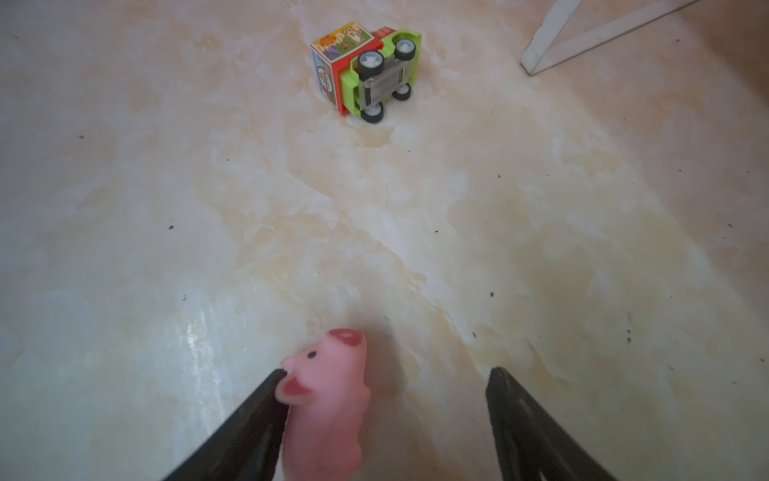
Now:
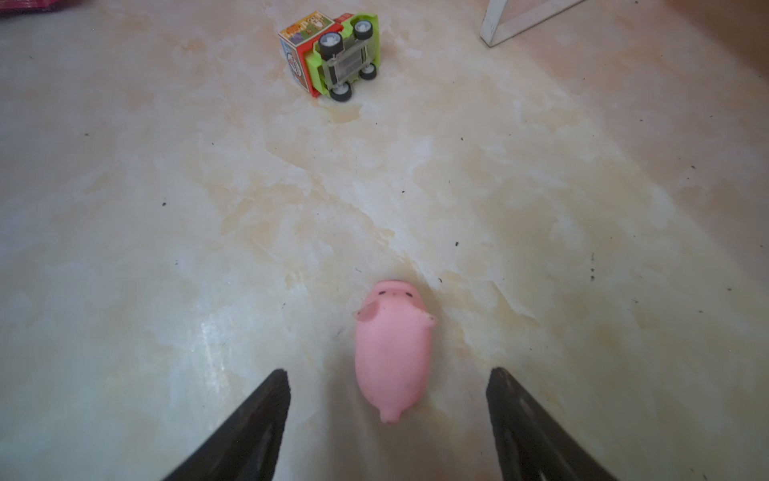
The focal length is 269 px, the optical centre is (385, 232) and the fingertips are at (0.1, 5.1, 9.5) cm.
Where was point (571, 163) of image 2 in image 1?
[610, 212]
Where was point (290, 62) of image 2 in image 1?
[320, 76]
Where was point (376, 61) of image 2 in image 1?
[411, 80]
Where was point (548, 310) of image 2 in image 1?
[584, 373]
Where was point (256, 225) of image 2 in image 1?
[275, 259]
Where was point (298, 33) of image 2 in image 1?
[334, 46]
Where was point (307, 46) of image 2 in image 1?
[343, 63]
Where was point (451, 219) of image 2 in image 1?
[486, 266]
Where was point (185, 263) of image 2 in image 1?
[194, 298]
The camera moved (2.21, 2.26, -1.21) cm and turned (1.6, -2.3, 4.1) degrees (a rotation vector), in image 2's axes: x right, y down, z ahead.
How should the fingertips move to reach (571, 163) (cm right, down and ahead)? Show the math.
Match in image 1: (610, 212)
Lens distortion: small
Corrected for the turn = (610, 212) rotated by (-1.6, 2.3, -4.1) degrees = (627, 202)
Disparity in x = 627 - 571 = 56 px
Pixels from centre = 627 - 385 = 242 px
Depth = (focal length × move right - pixels from centre × move ahead) / disparity = (269 × 2.21 - 242 × (-1.21)) / 56 = (594.49 - (-292.82)) / 56 = 887.31 / 56 = 15.8 cm
Right of the camera ≈ 10.9 cm
Down from the camera ≈ -3.8 cm
From the fingertips = (right, down, depth) - fingertips = (10.9, -3.8, 15.8) - (0.1, 5.1, 9.5) = (10.8, -8.9, 6.3) cm
Between the fingers? no
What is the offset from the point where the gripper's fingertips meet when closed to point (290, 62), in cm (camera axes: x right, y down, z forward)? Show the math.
Match in image 1: (320, 76)
Lens distortion: small
Corrected for the turn = (320, 76) rotated by (-1.6, 2.3, -4.1) degrees = (322, 92)
Disparity in x = 322 - 290 = 32 px
Pixels from centre = 322 - 385 = -63 px
Depth = (focal length × move right - pixels from centre × move ahead) / disparity = (269 × 2.21 - (-63) × (-1.21)) / 32 = (594.49 - 76.23) / 32 = 518.26 / 32 = 16.2 cm
Right of the camera ≈ -5.7 cm
Down from the camera ≈ -9.5 cm
From the fingertips = (right, down, depth) - fingertips = (-5.7, -9.5, 16.2) - (0.1, 5.1, 9.5) = (-5.8, -14.6, 6.7) cm
Between the fingers? no
